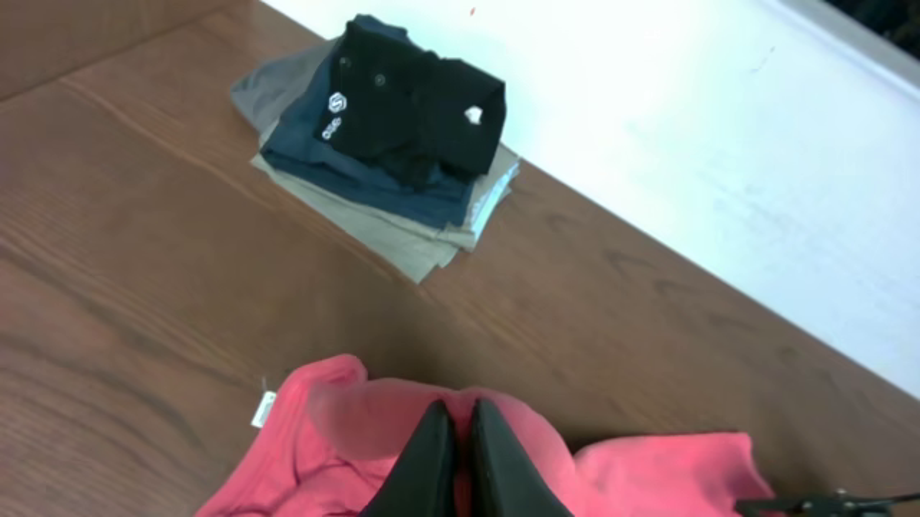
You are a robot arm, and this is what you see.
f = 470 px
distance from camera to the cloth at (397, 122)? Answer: 565 millimeters
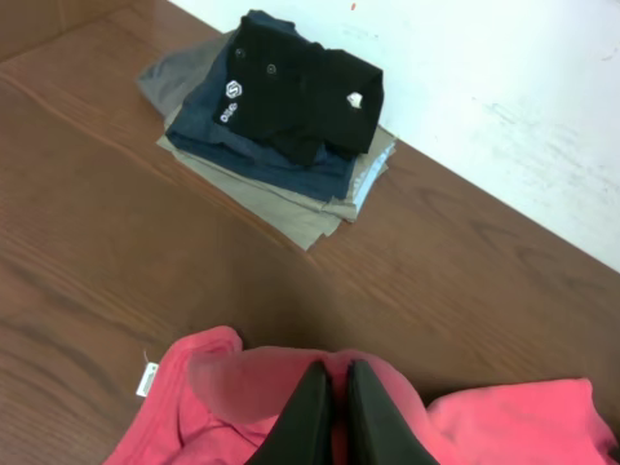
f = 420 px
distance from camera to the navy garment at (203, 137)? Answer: 546 millimeters
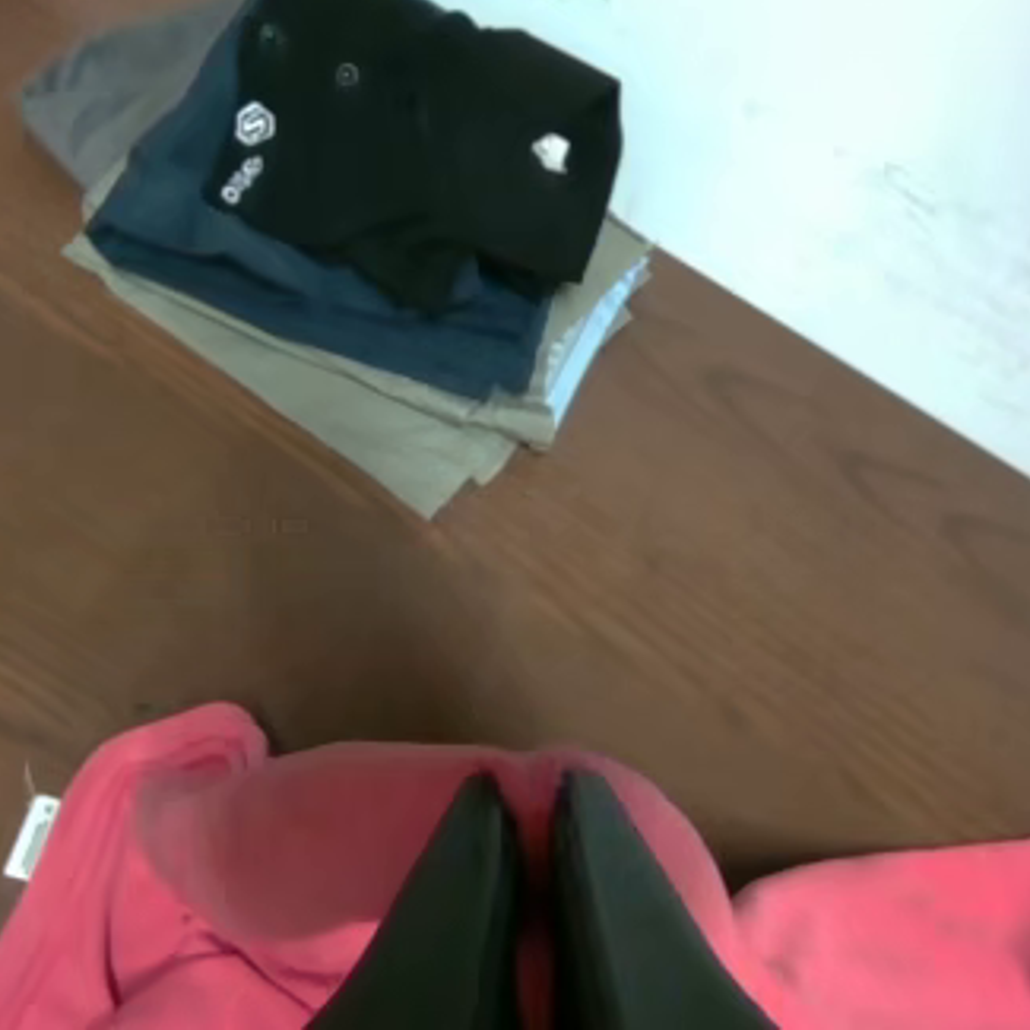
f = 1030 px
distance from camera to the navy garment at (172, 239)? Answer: 545 millimeters
